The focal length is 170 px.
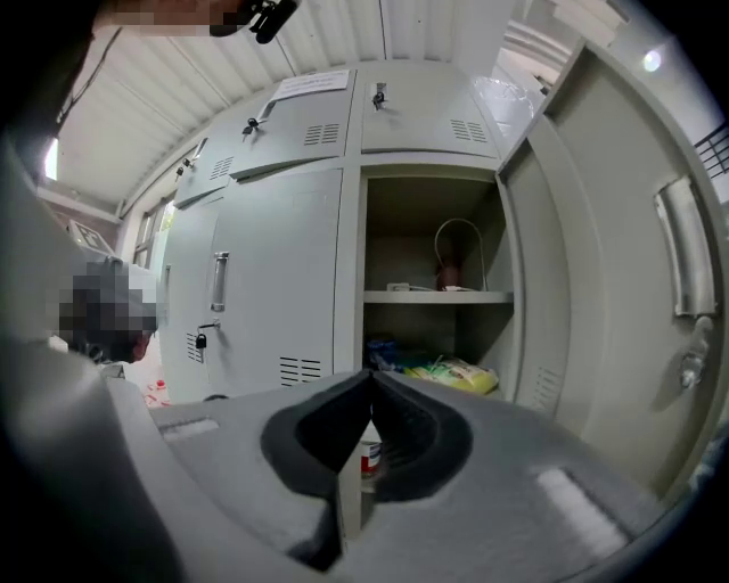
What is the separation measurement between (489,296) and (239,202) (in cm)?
50.7

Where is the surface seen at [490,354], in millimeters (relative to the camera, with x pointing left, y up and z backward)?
(-298, -166, -351)

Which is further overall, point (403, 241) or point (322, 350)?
point (403, 241)

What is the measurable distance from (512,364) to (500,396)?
12.8 centimetres

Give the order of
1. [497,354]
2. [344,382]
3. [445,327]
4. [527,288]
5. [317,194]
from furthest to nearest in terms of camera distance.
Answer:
[445,327] > [497,354] > [317,194] > [527,288] > [344,382]

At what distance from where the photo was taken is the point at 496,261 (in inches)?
13.38

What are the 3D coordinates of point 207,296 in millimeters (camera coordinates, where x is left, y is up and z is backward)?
(307, -19, -260)

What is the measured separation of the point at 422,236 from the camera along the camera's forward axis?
641mm

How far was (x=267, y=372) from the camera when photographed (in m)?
0.242

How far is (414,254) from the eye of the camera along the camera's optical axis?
646mm

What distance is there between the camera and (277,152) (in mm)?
276

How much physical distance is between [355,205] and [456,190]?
228 millimetres

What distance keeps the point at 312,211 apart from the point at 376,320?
1.575 feet

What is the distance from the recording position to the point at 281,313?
249 mm

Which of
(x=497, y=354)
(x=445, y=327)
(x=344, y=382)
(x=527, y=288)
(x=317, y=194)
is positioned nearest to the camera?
(x=344, y=382)

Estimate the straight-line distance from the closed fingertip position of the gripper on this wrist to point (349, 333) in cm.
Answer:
13.5

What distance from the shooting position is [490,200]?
12.95 inches

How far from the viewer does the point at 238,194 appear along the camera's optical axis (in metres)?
0.284

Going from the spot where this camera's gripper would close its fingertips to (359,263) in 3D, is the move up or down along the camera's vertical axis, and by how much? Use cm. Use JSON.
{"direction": "up", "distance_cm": 8.8}

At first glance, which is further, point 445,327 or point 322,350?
point 445,327

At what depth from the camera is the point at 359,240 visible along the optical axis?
0.840 ft

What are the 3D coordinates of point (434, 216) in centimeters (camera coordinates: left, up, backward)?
(-19.3, 20.2, -45.8)

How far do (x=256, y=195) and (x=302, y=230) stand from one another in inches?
5.51

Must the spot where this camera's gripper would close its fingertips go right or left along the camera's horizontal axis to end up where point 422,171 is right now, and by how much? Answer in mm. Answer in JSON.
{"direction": "right", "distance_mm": 102}

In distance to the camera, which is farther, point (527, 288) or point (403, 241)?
point (403, 241)

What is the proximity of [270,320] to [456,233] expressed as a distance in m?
0.635

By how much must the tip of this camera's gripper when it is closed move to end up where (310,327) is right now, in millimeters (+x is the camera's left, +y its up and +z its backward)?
(78, -8, -139)
